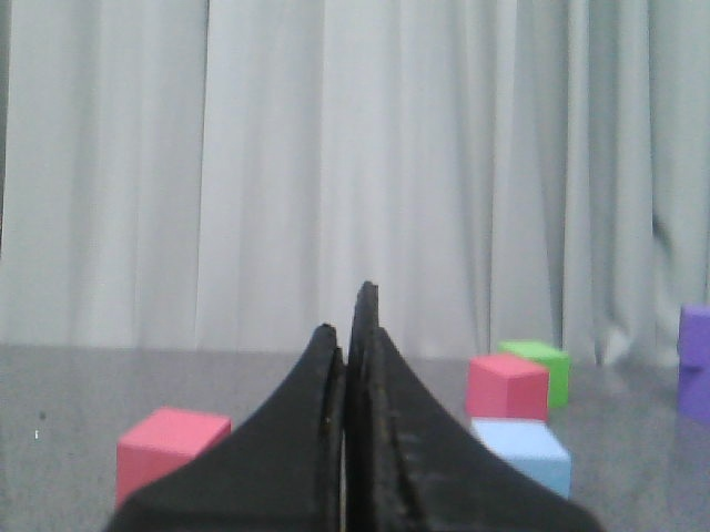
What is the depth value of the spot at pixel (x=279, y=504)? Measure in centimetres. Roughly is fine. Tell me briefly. The camera is separated from the spot at pixel (x=279, y=504) by 6 cm.
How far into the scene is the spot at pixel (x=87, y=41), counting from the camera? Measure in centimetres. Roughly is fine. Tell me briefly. Relative to the camera, the spot at pixel (x=87, y=41) sits at a depth of 80 cm.
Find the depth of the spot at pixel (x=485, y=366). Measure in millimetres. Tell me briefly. From the lens, the spot at pixel (x=485, y=366) is about 589 mm away.
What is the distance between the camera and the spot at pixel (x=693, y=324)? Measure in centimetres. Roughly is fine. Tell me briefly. Relative to the camera, the spot at pixel (x=693, y=324) sits at a depth of 61 cm.
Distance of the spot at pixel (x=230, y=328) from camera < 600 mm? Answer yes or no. no
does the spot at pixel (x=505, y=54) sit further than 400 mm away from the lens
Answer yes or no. yes
